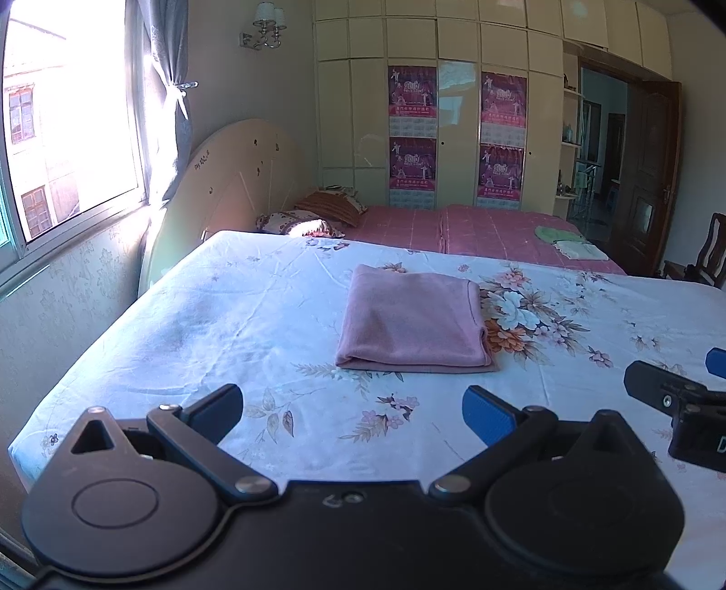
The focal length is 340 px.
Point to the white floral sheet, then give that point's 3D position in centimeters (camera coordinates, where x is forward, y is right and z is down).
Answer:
(218, 318), at (62.9, -26.8, 1.9)

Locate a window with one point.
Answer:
[59,136]

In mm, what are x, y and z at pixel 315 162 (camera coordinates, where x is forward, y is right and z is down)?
(2672, -337, -1240)

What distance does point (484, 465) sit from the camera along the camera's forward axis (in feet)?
0.216

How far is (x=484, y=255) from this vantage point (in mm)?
1470

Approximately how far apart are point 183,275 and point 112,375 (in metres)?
0.331

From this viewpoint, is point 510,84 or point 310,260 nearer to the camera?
point 310,260

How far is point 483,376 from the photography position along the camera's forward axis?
497 mm

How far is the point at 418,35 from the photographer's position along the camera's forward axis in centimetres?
202.7

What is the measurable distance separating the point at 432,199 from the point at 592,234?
2445mm

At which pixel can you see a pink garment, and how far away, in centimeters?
(413, 318), 57.0 centimeters

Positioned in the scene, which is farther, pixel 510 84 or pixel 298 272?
pixel 510 84

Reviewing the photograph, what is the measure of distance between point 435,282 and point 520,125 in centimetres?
248.7

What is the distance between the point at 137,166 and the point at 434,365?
1.211m

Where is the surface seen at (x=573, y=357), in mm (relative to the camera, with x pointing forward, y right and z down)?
(509, 390, 88)

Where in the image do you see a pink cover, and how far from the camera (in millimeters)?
[477, 227], 1847 millimeters

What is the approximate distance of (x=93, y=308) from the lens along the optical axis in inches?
32.97

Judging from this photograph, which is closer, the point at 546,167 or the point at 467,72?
the point at 467,72

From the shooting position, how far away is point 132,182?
0.989 m

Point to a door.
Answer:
(645, 182)

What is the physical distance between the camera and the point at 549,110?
2.140 meters

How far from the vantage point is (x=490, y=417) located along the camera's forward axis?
0.111 meters
